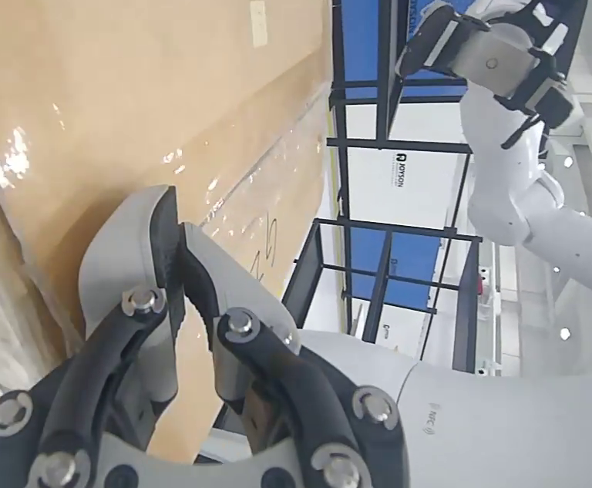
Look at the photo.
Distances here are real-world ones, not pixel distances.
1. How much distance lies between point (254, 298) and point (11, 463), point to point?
Around 0.064 meters.
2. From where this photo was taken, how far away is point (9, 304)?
Point (9, 304) sits about 0.086 meters away.
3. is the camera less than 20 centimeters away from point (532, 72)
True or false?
False.
